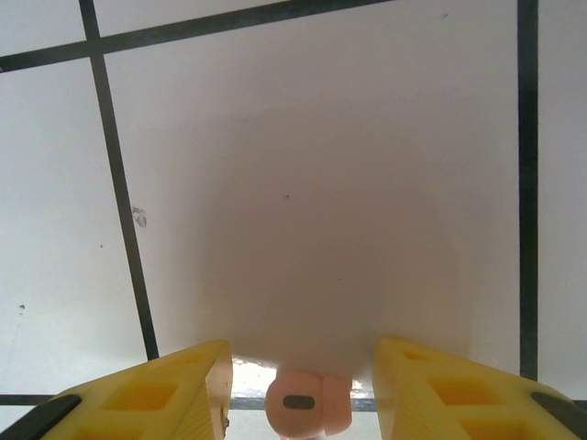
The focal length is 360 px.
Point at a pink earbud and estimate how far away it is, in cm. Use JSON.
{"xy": [307, 404], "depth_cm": 8.7}
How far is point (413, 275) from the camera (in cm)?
8.8
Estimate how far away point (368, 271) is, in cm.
9.0
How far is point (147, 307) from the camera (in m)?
0.102
